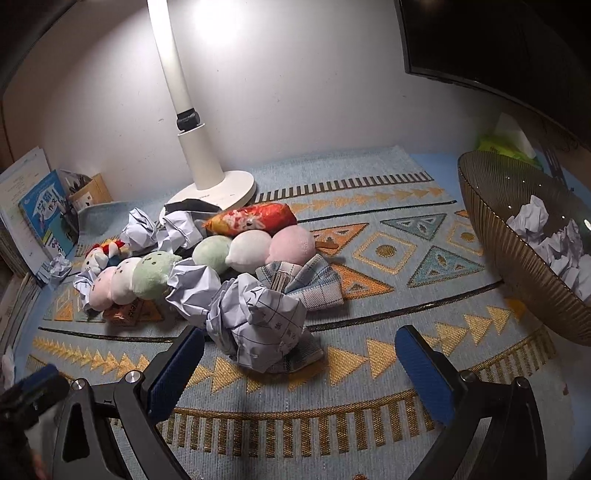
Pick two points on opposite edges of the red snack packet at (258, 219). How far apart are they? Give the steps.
Actual size ≈ 8.4 cm
Opposite edges: (204, 226), (294, 216)
Apparent size = √((294 − 204)² + (226 − 216)²) = 91 px
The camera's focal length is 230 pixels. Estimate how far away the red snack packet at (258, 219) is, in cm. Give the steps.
Depth = focal length × actual size / apparent size = 230 × 8.4 / 91 = 21.2 cm
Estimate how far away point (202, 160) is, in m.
0.292
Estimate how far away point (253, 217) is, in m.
0.200
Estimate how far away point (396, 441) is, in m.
0.089
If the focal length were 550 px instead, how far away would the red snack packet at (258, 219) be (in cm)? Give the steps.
Depth = focal length × actual size / apparent size = 550 × 8.4 / 91 = 50.8 cm
